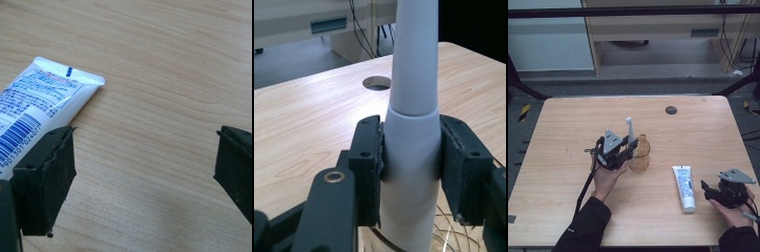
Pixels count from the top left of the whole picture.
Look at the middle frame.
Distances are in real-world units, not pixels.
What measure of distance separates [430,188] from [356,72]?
36.4 cm

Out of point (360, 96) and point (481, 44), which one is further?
point (481, 44)

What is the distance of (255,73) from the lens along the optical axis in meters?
1.597

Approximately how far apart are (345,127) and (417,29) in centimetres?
24.6

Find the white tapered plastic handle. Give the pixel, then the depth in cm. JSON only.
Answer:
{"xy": [415, 99], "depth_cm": 8.5}

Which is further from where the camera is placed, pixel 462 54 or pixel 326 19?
pixel 326 19

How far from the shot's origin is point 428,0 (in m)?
0.075

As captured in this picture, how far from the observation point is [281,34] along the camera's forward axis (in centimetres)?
123.8

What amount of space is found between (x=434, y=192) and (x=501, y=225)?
0.035 meters

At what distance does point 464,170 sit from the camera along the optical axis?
0.076 meters

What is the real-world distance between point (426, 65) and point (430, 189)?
0.047 m

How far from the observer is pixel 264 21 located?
116.2cm

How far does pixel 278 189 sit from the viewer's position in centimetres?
24.0

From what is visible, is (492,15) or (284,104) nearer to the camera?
(284,104)

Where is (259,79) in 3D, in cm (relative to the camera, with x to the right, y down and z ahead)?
(-73.2, -27.9, 153.7)

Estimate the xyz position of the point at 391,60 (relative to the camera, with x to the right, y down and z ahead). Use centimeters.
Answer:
(2.1, -12.6, 48.2)

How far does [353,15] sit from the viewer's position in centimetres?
141.4

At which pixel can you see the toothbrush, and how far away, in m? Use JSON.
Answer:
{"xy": [410, 157], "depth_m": 0.091}

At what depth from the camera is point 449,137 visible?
3.53 inches
